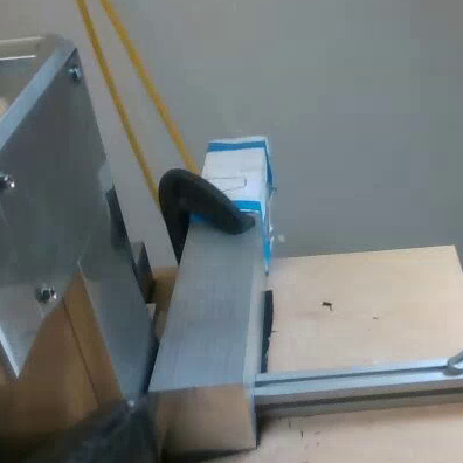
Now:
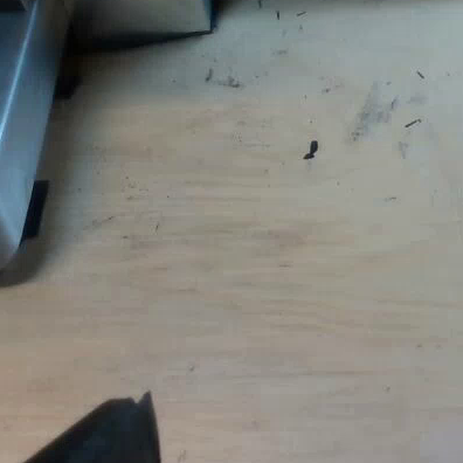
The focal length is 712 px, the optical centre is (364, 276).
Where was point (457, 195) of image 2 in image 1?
out of view
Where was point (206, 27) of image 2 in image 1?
[253, 445]
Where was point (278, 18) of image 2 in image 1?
[302, 436]
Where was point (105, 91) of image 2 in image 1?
out of view
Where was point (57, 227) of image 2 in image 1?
out of view
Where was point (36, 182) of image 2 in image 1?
out of view
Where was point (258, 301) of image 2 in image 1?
out of view
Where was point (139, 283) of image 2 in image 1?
out of view
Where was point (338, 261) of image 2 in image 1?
out of view
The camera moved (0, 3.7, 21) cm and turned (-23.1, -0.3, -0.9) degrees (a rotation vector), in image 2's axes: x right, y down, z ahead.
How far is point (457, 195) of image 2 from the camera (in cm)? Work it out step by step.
Same point in image 1: out of view, so can't triangulate
Estimated depth ≈ 35.9 cm
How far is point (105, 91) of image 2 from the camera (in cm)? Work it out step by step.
Same point in image 1: out of view, so can't triangulate
Estimated depth ≈ 41.1 cm
